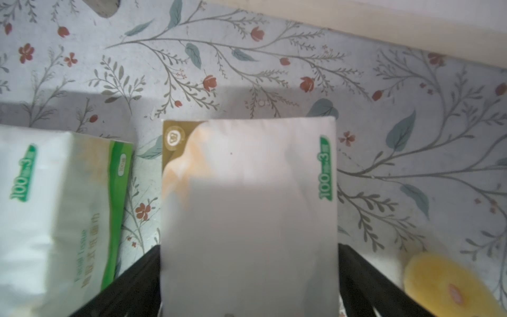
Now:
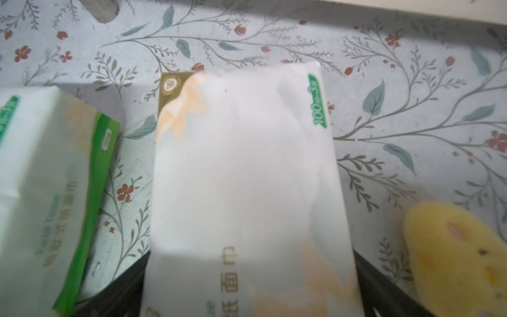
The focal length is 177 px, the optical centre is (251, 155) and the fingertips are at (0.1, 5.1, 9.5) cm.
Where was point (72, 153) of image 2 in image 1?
[92, 189]
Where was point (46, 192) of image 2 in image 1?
[74, 231]
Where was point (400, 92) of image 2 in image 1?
[433, 125]
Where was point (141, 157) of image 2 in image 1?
[155, 178]
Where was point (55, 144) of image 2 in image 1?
[76, 186]
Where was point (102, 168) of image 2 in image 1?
[120, 192]
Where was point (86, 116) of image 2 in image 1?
[100, 151]
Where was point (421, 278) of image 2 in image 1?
out of view
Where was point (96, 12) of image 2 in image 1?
[95, 6]
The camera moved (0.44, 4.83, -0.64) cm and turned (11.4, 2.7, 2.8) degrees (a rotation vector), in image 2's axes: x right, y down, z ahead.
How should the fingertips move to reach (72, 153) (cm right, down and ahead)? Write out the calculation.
In image 1: (92, 189)
Lens distortion: small
With the camera's turn undone = (92, 189) rotated by (-11.4, -2.7, -2.8) degrees = (67, 239)
Disparity in y = 239 - 153 = 86 px
Pixels from centre = 239 - 155 = 84 px
Depth = (focal length * move down - pixels from centre * move ahead) / disparity = (177 * 4.83 - 84 * (-0.64)) / 86 = (854.91 - (-53.76)) / 86 = 908.67 / 86 = 10.6 cm
Right of the camera = (x - centre x) * depth / focal length = (72 - 251) * 10.6 / 177 = -10.7 cm
Down from the camera = (y - centre y) * depth / focal length = (153 - 155) * 10.6 / 177 = -0.1 cm
Offset = (right, down, depth) - fingertips = (-10.7, -0.1, 10.6) - (0.1, 5.1, 9.5) = (-10.8, -5.2, 1.1) cm
Between the fingers? no
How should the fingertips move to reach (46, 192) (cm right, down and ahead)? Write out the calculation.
In image 1: (74, 231)
Lens distortion: small
With the camera's turn undone = (74, 231) rotated by (-11.4, -2.7, -2.8) degrees = (38, 294)
Disparity in y = 294 - 192 = 102 px
Pixels from centre = 294 - 155 = 139 px
Depth = (focal length * move down - pixels from centre * move ahead) / disparity = (177 * 4.83 - 139 * (-0.64)) / 102 = (854.91 - (-88.96)) / 102 = 943.87 / 102 = 9.3 cm
Right of the camera = (x - centre x) * depth / focal length = (46 - 251) * 9.3 / 177 = -10.8 cm
Down from the camera = (y - centre y) * depth / focal length = (192 - 155) * 9.3 / 177 = 1.9 cm
Offset = (right, down, depth) - fingertips = (-10.8, 1.9, 9.3) - (0.1, 5.1, 9.5) = (-10.9, -3.2, -0.2) cm
Between the fingers? no
